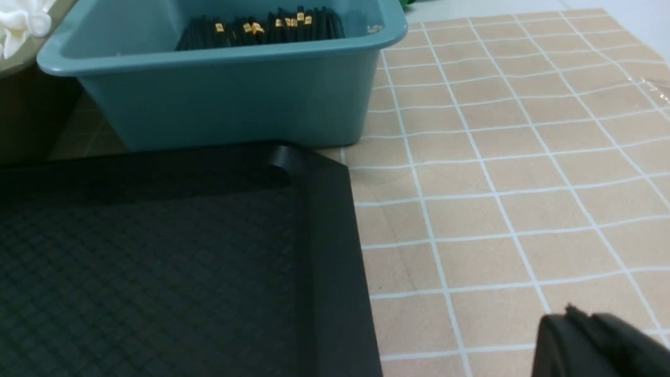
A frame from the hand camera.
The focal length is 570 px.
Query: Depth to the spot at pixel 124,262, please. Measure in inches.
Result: 12.9
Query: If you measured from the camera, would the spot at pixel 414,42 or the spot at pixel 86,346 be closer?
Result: spot at pixel 86,346
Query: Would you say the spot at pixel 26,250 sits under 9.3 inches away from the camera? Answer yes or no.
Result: no
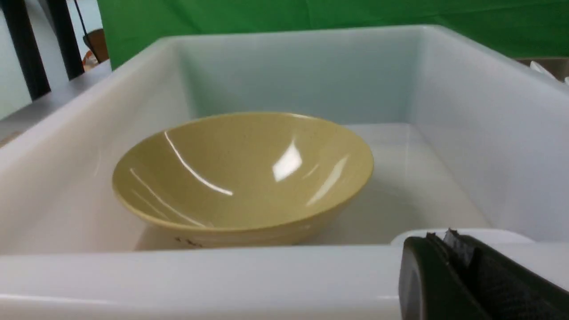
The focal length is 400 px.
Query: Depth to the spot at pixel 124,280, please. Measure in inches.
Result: 5.9
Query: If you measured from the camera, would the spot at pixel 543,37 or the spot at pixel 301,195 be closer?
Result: spot at pixel 301,195
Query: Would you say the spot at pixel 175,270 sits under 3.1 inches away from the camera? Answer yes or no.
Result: no
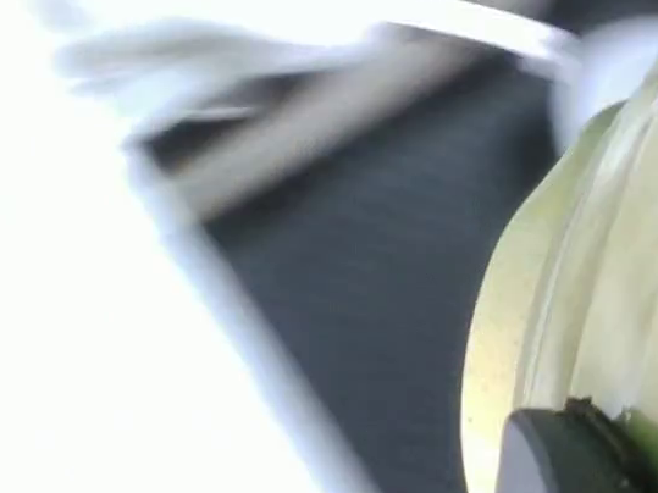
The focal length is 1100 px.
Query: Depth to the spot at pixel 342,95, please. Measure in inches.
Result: 14.4
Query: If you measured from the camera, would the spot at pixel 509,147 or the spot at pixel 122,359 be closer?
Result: spot at pixel 122,359
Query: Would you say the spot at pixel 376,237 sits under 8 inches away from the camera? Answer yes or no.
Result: no
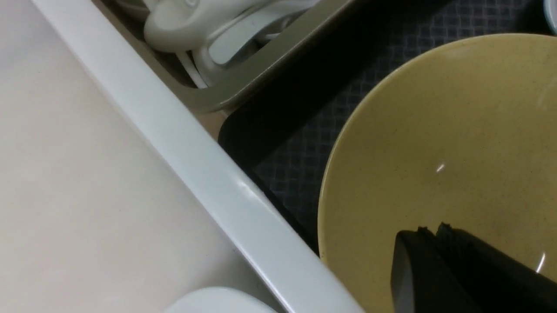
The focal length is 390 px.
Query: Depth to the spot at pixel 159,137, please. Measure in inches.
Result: 6.3
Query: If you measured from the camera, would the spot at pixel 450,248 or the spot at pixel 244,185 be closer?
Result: spot at pixel 450,248
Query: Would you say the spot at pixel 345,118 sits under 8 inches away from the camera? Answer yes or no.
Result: no
